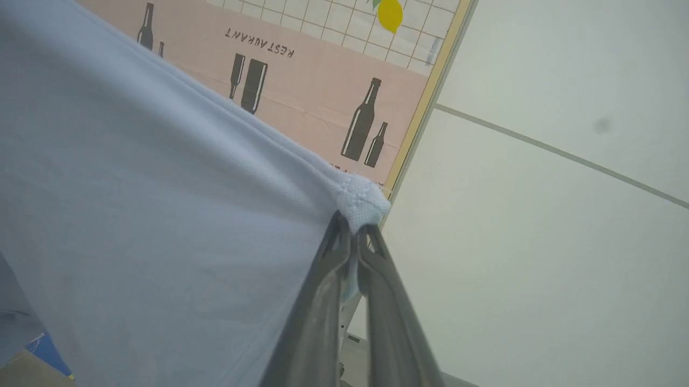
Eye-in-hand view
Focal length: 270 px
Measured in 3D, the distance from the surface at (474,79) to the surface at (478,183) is 284 millimeters.
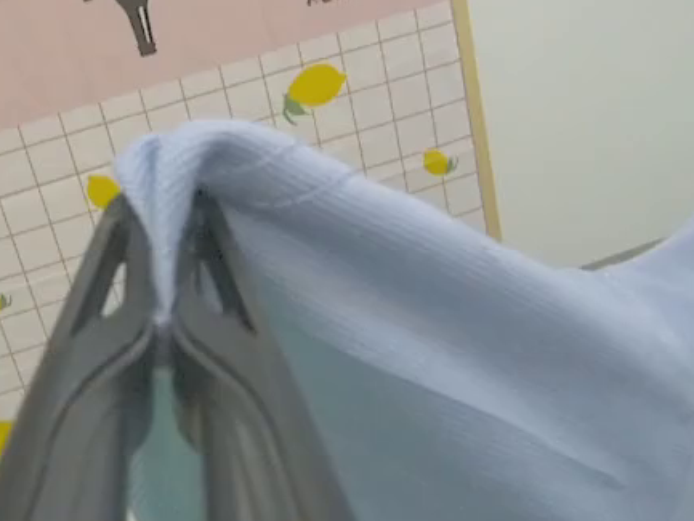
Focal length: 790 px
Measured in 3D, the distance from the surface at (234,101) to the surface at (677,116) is 809 millimeters.
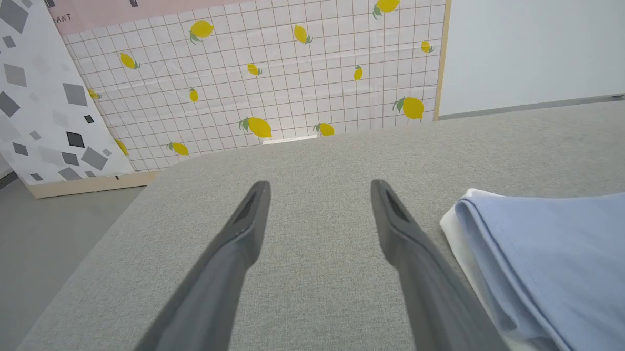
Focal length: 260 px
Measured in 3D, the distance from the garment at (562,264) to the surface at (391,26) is 830 millimeters.
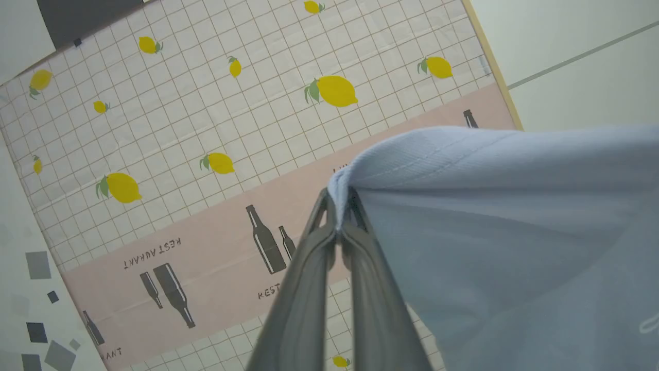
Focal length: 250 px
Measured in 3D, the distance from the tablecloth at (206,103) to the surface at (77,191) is 331 millimeters.
